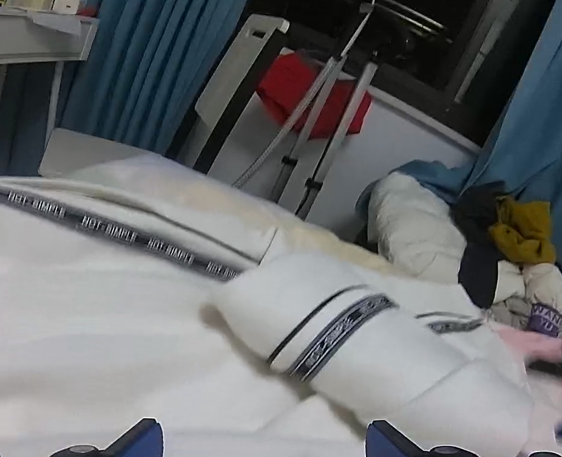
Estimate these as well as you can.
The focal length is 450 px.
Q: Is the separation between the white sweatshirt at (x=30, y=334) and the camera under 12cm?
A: Nope
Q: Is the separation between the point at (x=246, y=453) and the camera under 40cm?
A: Yep
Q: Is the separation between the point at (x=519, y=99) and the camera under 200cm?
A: Yep
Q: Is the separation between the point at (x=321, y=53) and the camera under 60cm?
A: Nope
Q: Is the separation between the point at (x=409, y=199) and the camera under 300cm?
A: Yep
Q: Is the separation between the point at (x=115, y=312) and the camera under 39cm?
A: Yep
